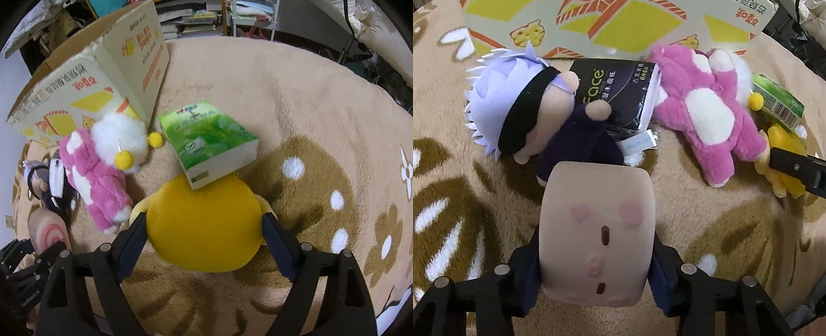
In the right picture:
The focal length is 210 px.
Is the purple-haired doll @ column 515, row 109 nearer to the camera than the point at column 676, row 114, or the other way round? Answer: Closer: the purple-haired doll @ column 515, row 109
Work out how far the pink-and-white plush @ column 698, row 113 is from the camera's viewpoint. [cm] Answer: 14.0 centimeters, roughly.
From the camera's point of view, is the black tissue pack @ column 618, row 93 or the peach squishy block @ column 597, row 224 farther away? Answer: I'd go with the black tissue pack.
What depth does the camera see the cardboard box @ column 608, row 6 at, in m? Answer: The camera is 0.116 meters from the cardboard box @ column 608, row 6.
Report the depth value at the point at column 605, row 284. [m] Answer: Maybe 0.084 meters.
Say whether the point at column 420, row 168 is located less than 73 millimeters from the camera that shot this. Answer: no
